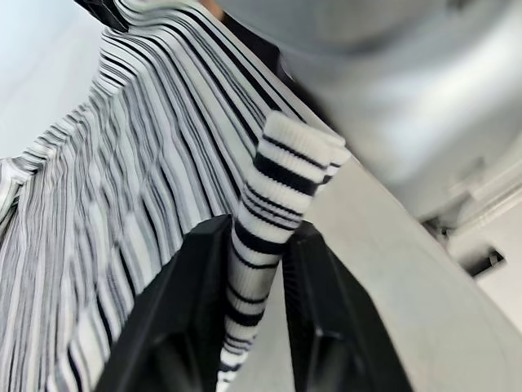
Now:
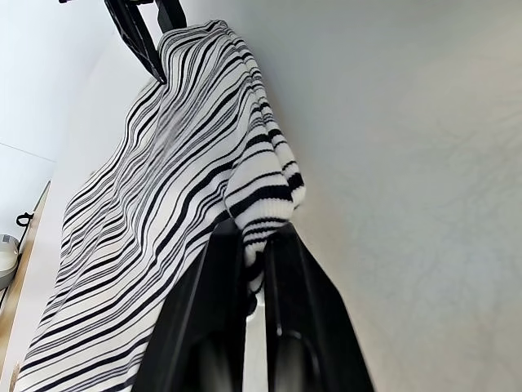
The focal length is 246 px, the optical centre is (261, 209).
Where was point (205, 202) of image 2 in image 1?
moved
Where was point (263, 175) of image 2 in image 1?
moved
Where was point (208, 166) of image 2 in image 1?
moved
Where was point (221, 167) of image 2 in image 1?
moved
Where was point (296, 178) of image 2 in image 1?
on the gripper
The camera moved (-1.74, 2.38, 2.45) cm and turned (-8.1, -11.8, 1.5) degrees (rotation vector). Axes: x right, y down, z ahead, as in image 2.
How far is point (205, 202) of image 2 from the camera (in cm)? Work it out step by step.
Match in image 1: it moved, so can't triangulate
Depth ≈ 12.3 cm
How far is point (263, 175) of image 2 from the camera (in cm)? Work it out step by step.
Match in image 1: it moved, so can't triangulate
Depth ≈ 8.1 cm
